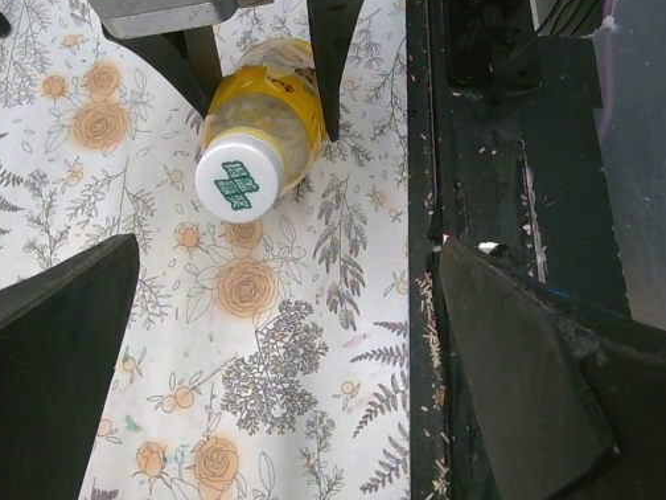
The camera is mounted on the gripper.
(1) 0.05 m: is the white cap at x=239, y=179 wider than that?
Solution: No
(2) Compare the depth of the bottle at x=257, y=110 and the white cap at x=239, y=179; which is closer to the camera?
Solution: The white cap
